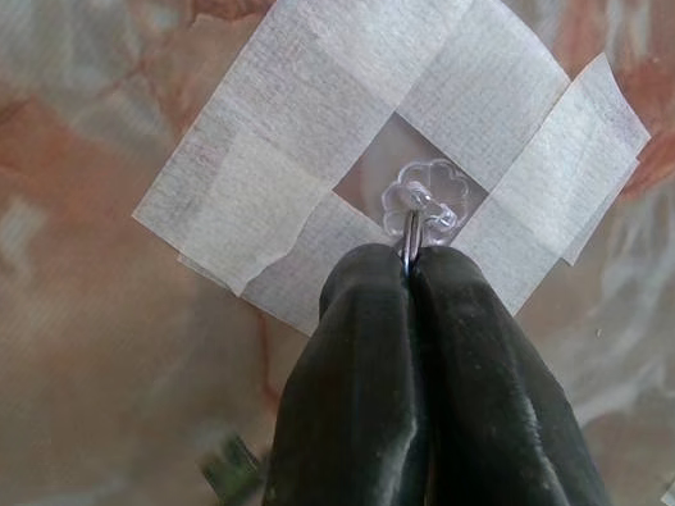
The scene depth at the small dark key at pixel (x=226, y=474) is 13.0 centimetres.
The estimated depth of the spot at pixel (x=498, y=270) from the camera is 13.5 centimetres.
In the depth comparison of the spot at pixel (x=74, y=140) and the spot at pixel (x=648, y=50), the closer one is the spot at pixel (x=74, y=140).
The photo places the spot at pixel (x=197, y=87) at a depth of 9.7 centimetres.
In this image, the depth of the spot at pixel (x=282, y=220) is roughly 11.1 centimetres.
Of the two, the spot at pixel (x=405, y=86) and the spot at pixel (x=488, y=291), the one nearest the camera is the spot at pixel (x=488, y=291).
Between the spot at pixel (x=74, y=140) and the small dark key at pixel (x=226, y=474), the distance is 8.5 centimetres.
